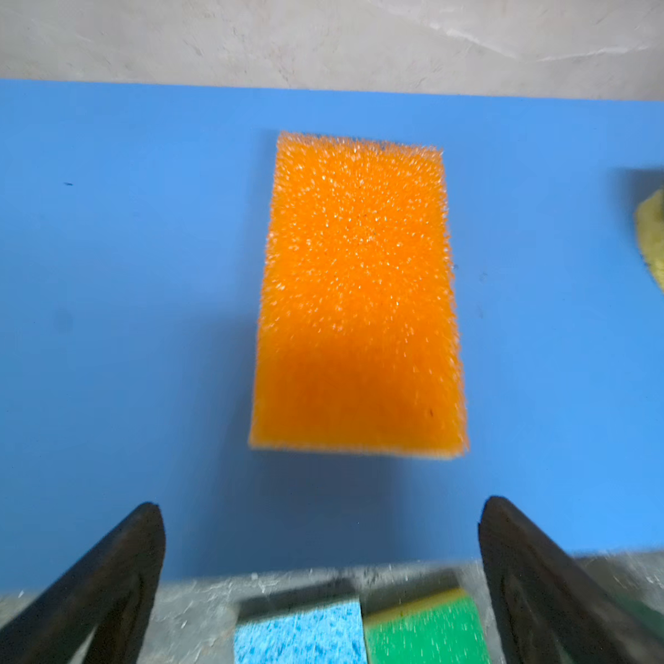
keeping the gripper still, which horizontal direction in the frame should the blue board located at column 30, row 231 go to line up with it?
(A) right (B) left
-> A
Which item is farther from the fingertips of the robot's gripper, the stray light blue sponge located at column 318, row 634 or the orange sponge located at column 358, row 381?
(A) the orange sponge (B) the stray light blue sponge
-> B
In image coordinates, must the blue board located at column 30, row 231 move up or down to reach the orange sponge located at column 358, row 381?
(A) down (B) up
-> A
